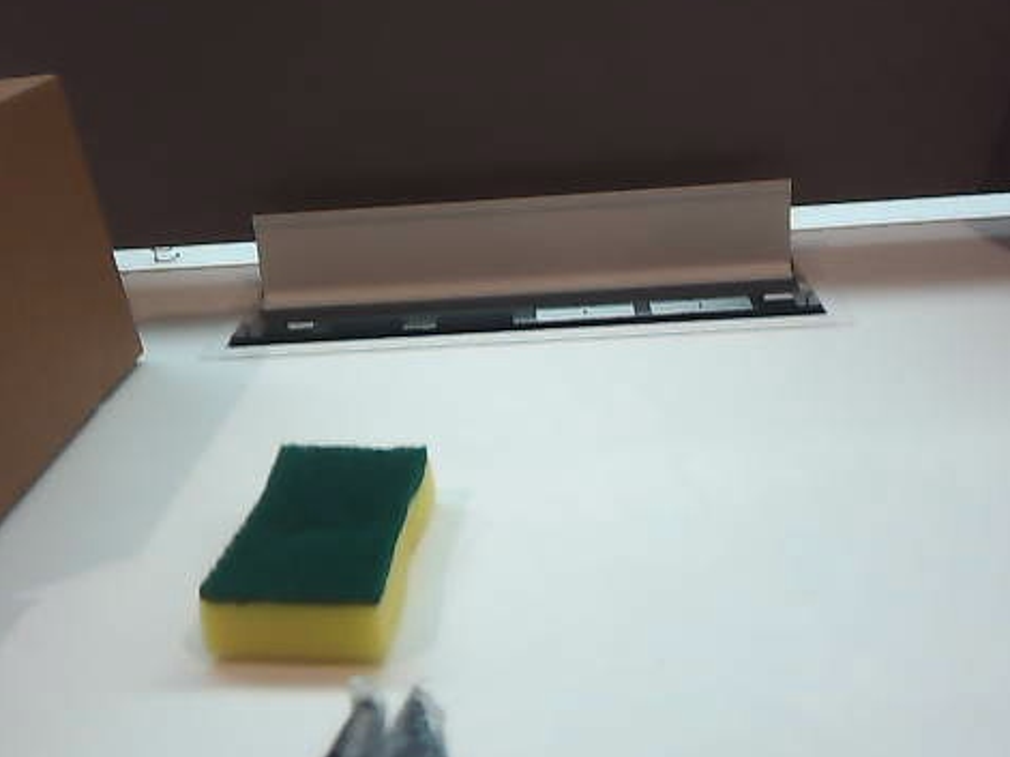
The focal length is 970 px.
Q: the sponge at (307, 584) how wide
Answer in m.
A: 0.074
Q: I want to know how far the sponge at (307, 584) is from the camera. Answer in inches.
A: 14.3
